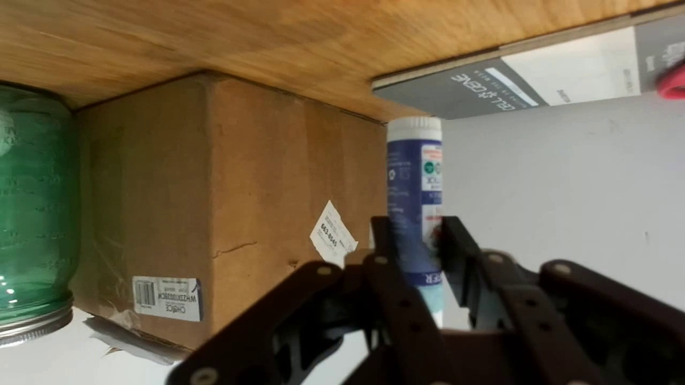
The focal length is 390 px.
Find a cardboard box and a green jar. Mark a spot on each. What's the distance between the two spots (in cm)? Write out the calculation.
Cardboard box: pixel (220, 156), depth ≈ 22.4 cm
Green jar: pixel (39, 142), depth ≈ 25.9 cm
Offset in the image plane ≈ 13.1 cm
Depth offset = 25.9 − 22.4 = 3.5 cm
Distance = √(offset in the image plane² + depth offset²) = √(13.1² + 3.5²) = 13.6 cm
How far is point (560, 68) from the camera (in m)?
0.21
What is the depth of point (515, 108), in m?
0.29
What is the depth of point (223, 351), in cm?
8.7
